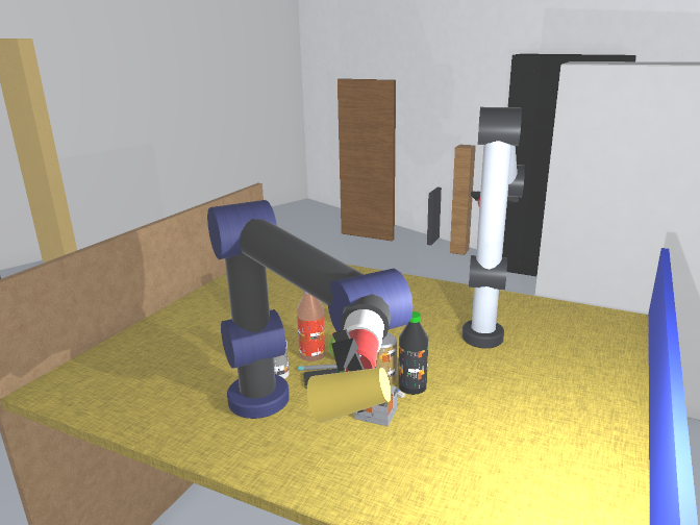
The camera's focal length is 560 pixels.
Q1. From where this photo was taken, how far away is the cup at 347,393? I need it in m.
A1. 0.7 meters

Q2. From where this photo was taken, how far away is the bottle at 310,328? I need it in m.
A2. 1.4 meters

Q3. From where this photo was taken, how far away is pixel 100,303? I need it in m.
A3. 1.6 meters

